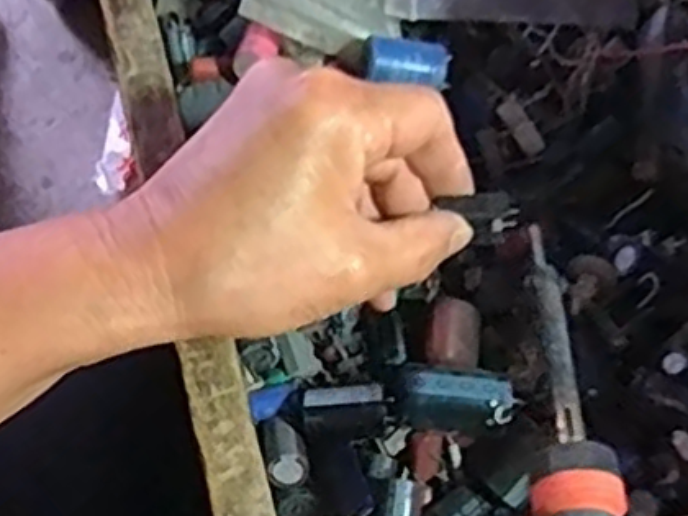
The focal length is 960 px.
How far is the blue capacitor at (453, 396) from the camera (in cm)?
37.5
